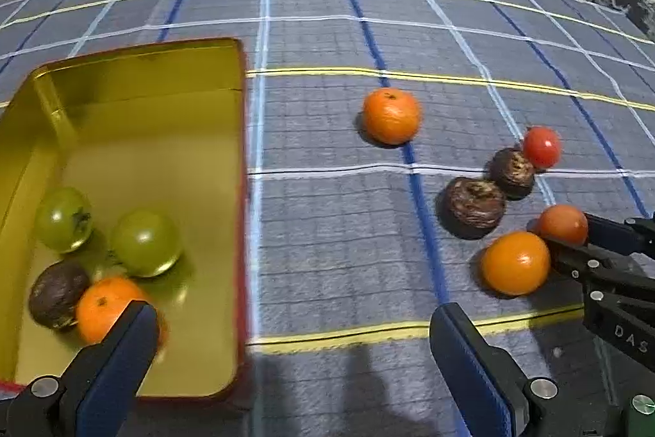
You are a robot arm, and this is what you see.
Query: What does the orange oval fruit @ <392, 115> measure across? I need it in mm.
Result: 40 mm wide.
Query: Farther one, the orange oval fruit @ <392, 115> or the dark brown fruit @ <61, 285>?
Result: The orange oval fruit lies farther out.
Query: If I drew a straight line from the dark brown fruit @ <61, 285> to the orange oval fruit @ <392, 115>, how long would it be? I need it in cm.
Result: I'd say 21.9 cm.
